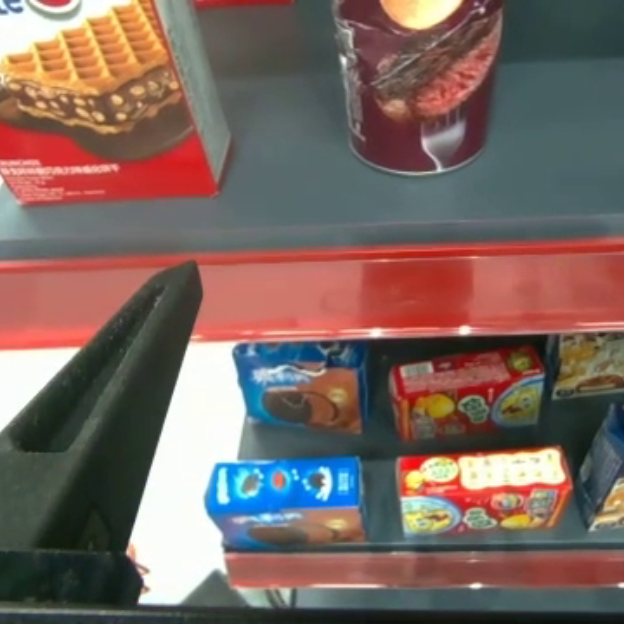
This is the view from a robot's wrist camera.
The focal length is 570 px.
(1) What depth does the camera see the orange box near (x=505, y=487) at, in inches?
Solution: 19.1 in
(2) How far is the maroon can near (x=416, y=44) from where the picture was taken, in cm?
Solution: 21.1 cm
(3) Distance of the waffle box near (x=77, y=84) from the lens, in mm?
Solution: 217 mm
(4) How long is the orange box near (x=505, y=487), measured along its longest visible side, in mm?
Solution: 145 mm
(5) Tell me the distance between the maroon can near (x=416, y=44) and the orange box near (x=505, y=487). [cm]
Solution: 38.0 cm
